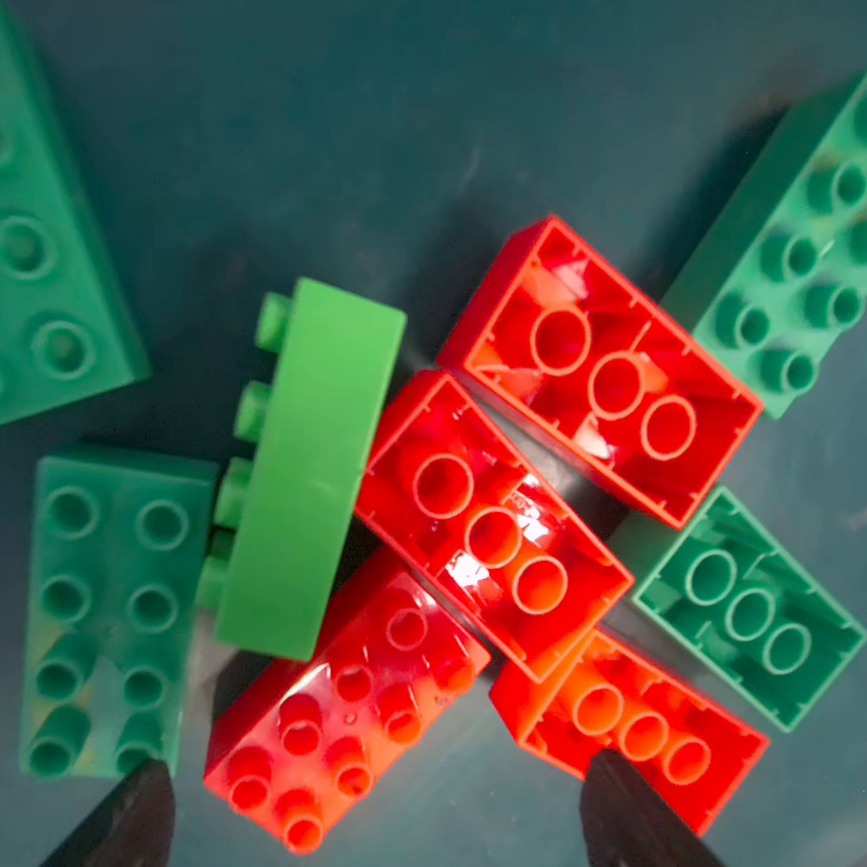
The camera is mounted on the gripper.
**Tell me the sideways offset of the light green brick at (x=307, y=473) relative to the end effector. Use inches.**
That's 0.4 in left.

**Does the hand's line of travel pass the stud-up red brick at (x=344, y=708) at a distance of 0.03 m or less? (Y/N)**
Y

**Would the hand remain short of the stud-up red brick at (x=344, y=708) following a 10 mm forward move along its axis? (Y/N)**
Y

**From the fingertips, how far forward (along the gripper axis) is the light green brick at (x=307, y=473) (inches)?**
0.9 in or so.

